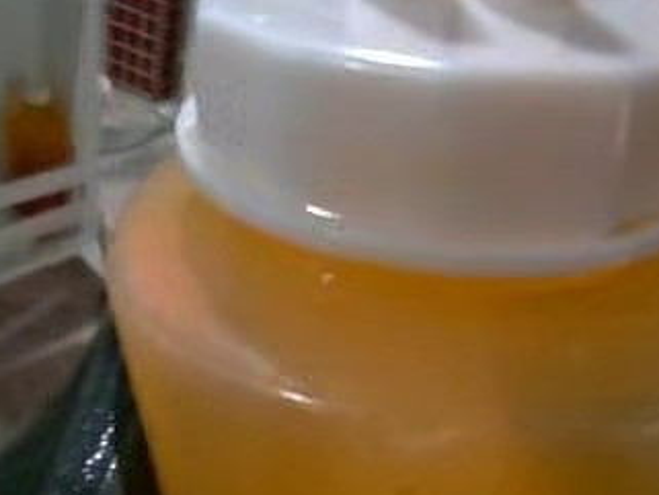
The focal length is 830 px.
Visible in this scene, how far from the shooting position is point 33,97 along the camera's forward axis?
3.123ft

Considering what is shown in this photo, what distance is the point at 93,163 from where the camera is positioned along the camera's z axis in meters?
1.005

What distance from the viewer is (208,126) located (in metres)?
0.064

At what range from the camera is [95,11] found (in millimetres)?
931

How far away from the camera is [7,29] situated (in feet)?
2.829

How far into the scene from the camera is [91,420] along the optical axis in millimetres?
61

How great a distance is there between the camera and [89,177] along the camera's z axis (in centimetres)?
101.0

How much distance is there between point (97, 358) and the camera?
2.60 inches
